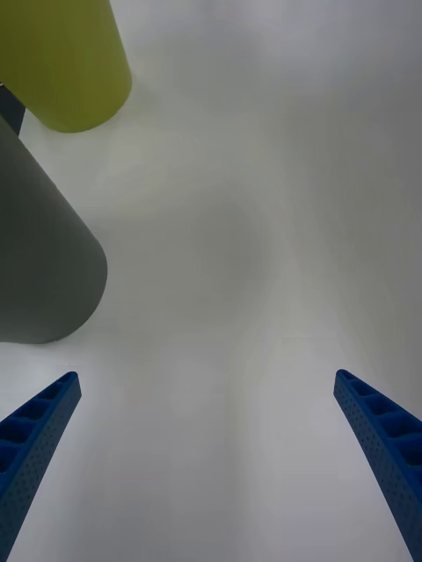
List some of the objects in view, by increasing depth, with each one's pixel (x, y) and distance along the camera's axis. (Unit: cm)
black object: [54, 270], 30.7 cm
yellow-green cup: [65, 61], 40.4 cm

